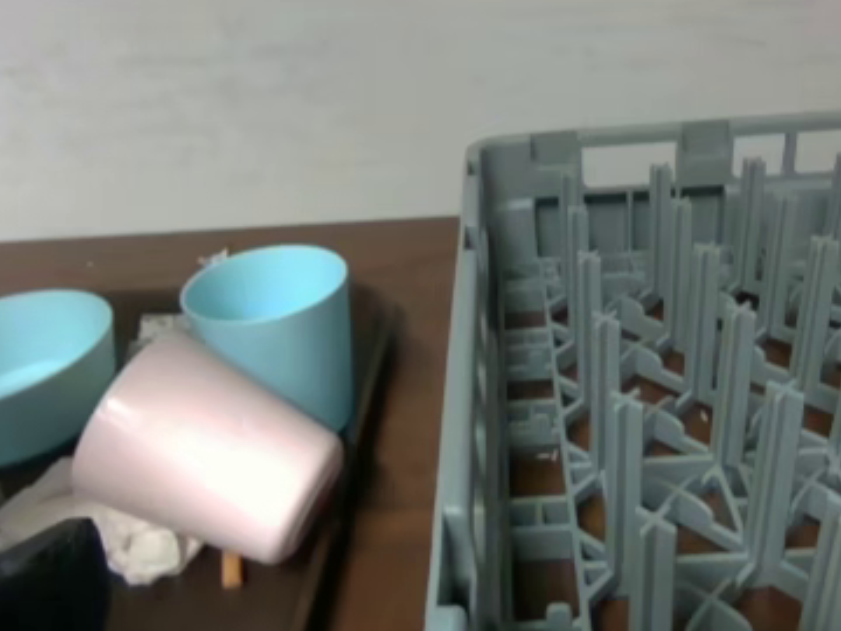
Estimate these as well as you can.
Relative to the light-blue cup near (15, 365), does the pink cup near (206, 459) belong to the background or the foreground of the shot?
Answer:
the foreground
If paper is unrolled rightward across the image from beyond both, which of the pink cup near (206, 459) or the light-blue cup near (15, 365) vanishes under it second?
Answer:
the pink cup
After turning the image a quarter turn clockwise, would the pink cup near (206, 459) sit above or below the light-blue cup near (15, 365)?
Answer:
below
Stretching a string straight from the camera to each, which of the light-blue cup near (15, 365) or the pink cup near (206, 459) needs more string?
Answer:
the light-blue cup
